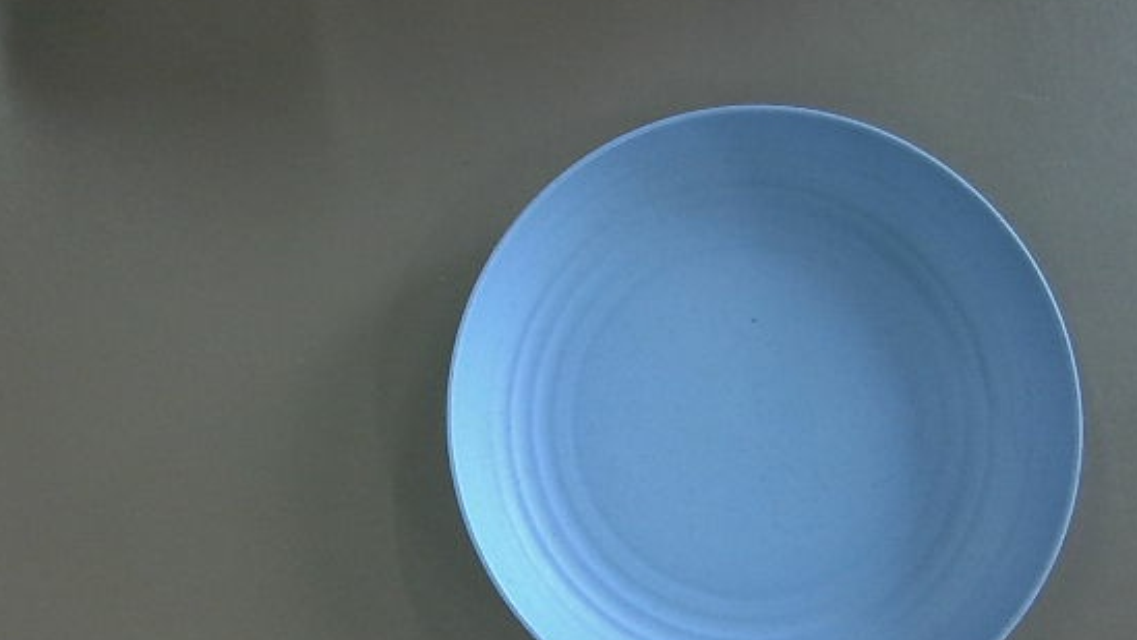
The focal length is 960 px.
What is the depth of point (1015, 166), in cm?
38.1
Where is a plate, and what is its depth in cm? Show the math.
Pixel: (767, 400)
Edge pixels: (448, 423), (1082, 423)
Size in pixels = 1082 - 448 = 634 px
Actual size ~ 23.1 cm
Distance = focal length * actual size / size in pixels = 960 * 23.1 / 634 = 35.0 cm
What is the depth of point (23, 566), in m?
0.359
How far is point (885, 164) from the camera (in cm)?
36.2
